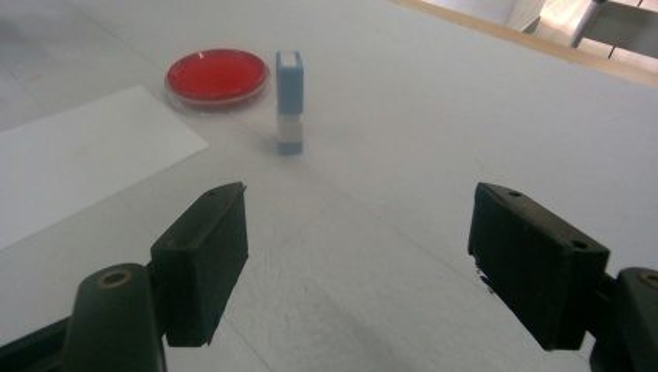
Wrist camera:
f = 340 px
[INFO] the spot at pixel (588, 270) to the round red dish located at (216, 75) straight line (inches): 10.4
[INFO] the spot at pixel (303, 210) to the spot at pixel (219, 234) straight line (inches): 4.5
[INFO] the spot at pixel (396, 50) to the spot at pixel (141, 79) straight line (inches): 9.3
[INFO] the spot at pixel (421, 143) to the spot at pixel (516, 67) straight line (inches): 6.6
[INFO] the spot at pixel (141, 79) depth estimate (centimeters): 28.0
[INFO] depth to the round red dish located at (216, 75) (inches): 10.4
